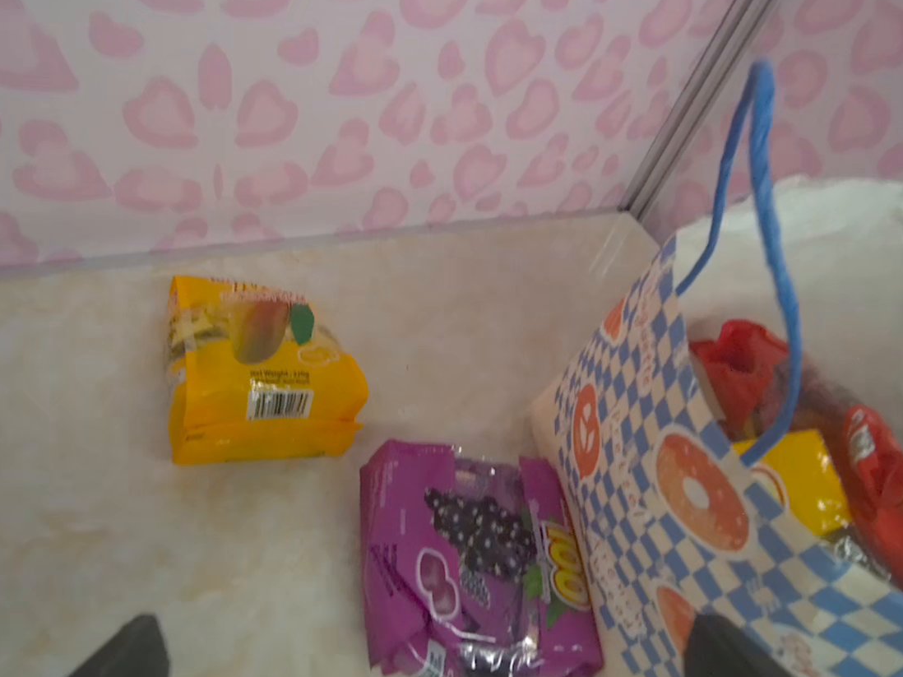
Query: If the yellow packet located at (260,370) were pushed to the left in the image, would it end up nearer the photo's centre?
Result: No
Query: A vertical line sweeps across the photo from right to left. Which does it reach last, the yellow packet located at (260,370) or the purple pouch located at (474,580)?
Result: The yellow packet
